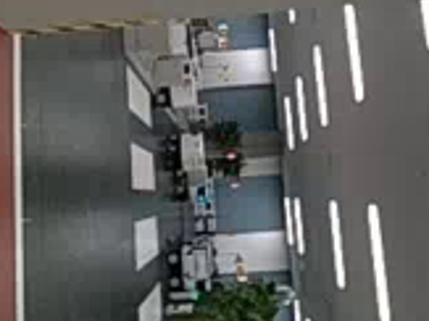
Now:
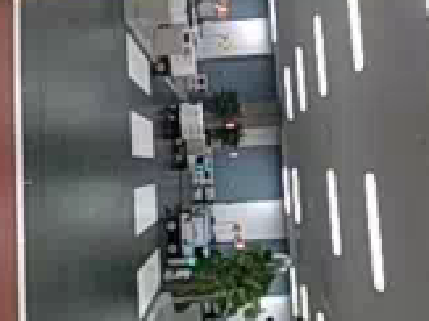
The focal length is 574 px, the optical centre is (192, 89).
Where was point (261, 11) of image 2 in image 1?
[261, 41]
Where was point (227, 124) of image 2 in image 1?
[228, 155]
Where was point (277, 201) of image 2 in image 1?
[279, 232]
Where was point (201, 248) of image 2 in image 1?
[203, 281]
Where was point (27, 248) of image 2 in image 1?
[26, 287]
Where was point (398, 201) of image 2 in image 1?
[402, 233]
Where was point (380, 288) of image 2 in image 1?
out of view
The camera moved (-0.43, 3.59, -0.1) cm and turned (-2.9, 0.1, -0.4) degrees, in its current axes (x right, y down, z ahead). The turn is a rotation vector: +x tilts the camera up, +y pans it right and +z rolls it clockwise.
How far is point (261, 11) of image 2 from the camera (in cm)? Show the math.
Match in image 1: (261, 41)
Lens distortion: small
Corrected for the turn = (261, 41) rotated by (2.9, -0.1, 0.4) degrees = (261, 12)
Parallax in y = 12 − 11 = 1 px, too small to triangulate
Estimated depth ≈ 1120.7 cm
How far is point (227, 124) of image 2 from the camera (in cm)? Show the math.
Match in image 1: (228, 155)
Lens distortion: small
Corrected for the turn = (228, 155) rotated by (2.9, -0.1, 0.4) degrees = (226, 126)
Parallax in y = 126 − 124 = 2 px, too small to triangulate
Estimated depth ≈ 1133.7 cm
